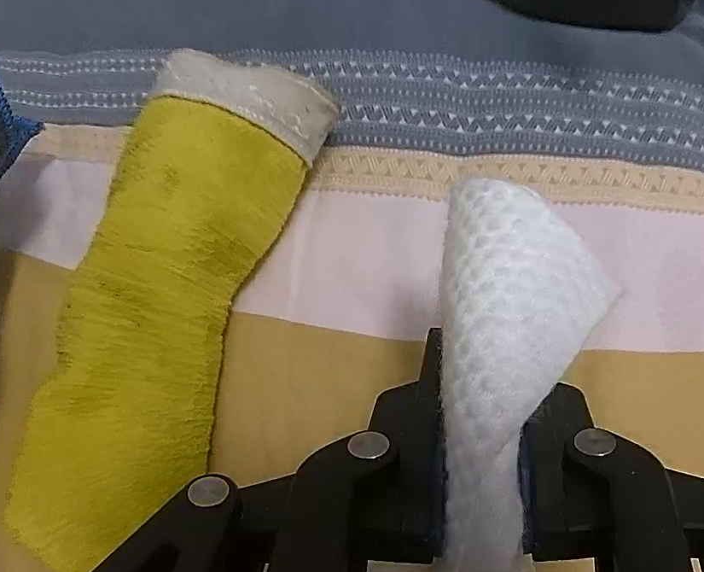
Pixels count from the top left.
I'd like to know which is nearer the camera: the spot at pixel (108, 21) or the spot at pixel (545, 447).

the spot at pixel (545, 447)

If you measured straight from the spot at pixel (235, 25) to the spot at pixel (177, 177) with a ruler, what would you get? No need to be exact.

Roughly 13 cm in a straight line.

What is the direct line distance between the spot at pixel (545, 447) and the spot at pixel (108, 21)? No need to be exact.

Straight line: 34 cm.

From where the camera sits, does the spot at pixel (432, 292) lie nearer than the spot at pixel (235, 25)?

Yes.

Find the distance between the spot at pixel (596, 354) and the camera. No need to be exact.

Close to 16 cm.

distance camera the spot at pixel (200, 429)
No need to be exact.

I'd estimate 17 cm.

